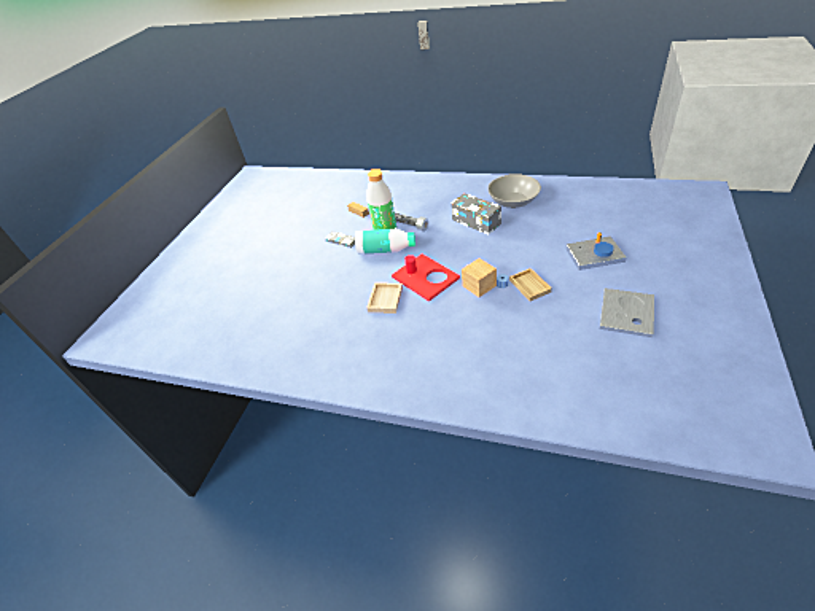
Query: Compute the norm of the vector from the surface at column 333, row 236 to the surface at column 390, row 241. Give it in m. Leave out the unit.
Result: 0.16
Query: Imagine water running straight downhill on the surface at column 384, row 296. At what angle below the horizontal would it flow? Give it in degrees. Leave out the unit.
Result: 1
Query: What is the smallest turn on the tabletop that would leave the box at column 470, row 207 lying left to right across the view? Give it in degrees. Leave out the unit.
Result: 42
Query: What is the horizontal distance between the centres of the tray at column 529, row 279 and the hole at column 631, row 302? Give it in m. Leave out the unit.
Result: 0.18
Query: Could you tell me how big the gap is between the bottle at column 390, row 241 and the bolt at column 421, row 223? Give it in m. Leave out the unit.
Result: 0.04
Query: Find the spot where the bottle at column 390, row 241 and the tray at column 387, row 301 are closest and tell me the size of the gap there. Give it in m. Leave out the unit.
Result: 0.09
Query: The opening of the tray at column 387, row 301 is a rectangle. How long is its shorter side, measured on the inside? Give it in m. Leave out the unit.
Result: 0.05
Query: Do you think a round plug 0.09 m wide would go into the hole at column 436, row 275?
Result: No
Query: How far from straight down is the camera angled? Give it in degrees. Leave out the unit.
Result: 46
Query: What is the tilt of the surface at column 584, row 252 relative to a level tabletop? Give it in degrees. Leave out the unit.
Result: 2
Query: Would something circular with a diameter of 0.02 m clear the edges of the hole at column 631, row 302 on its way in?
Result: Yes
